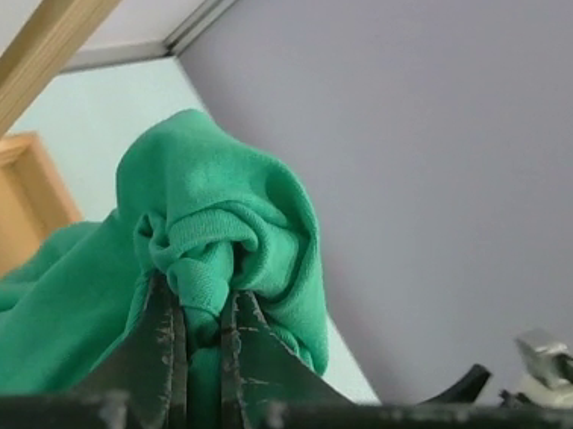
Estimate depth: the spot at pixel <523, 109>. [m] 0.80
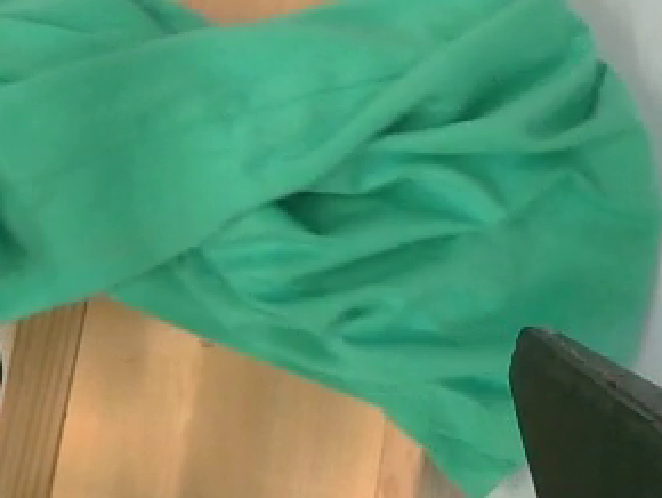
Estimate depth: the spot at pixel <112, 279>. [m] 0.33
